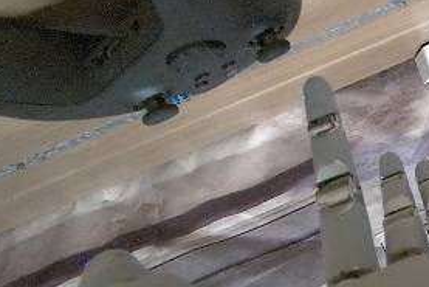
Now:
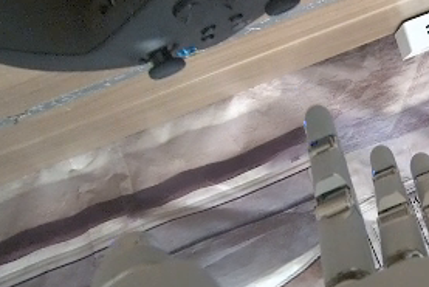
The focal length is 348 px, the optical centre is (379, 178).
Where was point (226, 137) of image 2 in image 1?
[249, 166]
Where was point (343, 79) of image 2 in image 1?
[363, 105]
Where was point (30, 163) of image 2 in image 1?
[66, 195]
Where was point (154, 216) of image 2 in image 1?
[178, 245]
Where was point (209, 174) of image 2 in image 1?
[233, 203]
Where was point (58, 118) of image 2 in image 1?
[85, 153]
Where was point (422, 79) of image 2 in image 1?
out of view
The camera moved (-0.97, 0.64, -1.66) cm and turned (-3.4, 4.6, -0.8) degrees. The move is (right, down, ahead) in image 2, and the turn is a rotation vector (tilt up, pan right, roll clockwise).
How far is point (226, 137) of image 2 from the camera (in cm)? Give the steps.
Match in image 1: (249, 166)
Lens distortion: small
Without the rotation = (249, 166) rotated by (3.4, -4.6, 0.8) degrees = (216, 142)
Disparity in x = 216 - 226 = -10 px
Pixels from centre = 216 - 379 = -163 px
Depth = (focal length * move right - pixels from centre * move ahead) / disparity = (348 * (-0.97) - (-163) * (-1.66)) / (-10) = (-337.56 - 270.58) / (-10) = -608.14 / (-10) = 60.8 cm
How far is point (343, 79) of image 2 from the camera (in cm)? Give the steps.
Match in image 1: (363, 105)
Lens distortion: small, but non-square pixels can throw off triangulation
Estimated depth: about 61.1 cm
